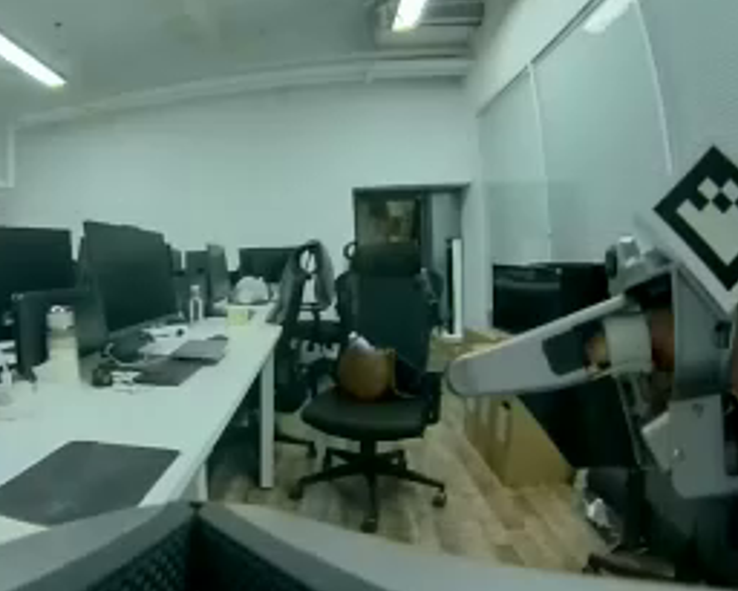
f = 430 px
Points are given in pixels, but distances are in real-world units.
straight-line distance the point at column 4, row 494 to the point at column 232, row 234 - 12.7 feet
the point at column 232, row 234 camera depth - 13.3 feet
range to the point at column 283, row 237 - 13.6 feet
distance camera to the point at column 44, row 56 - 10.3 feet
